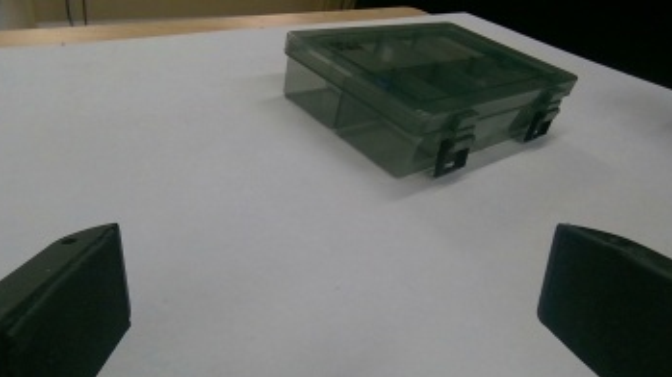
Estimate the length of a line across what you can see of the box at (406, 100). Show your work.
True size ≈ 20.5 cm
Opposite edges: (289, 100), (561, 100)
Apparent size = 561 - 289 = 272 px
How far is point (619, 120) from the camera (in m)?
0.394
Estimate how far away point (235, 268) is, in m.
0.187
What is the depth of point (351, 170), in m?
0.262
